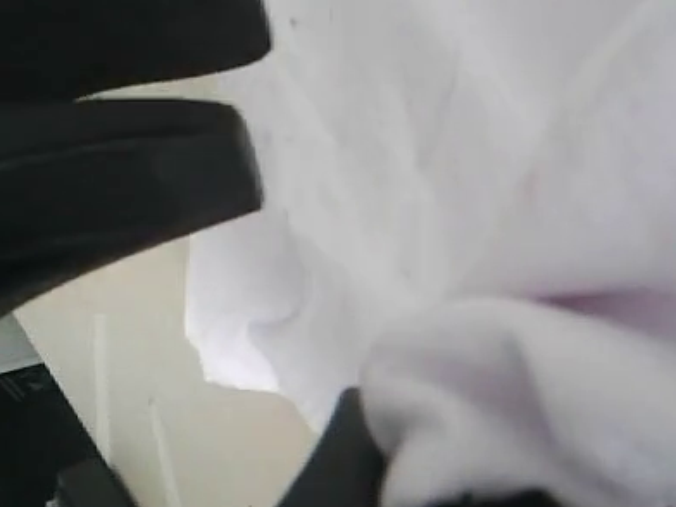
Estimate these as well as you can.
Query: I'd like to know the distance between point column 295, row 333 and point column 130, row 402. I need it in millimeters.
Result: 247
Query: For point column 131, row 312 and point column 37, row 490, whose distance to the camera is larger?
Result: point column 37, row 490
Query: What's the z-distance of point column 244, row 463 from the camera (millimeters)?
Result: 384
Query: Which object has the greater depth, point column 130, row 402 or point column 33, row 359?
Result: point column 33, row 359
Query: How far away from the viewer does point column 12, row 499 sit (millimeters)?
Result: 1053
Query: What's the length of the vector from point column 33, row 359 to point column 131, row 312 (millimeters)?
Result: 565
Query: Any idea how far point column 244, row 463 is from point column 37, row 490 (millimeters)?
Result: 742
Query: What's the distance from my viewpoint to point column 295, row 333 (millimeters)?
Result: 288
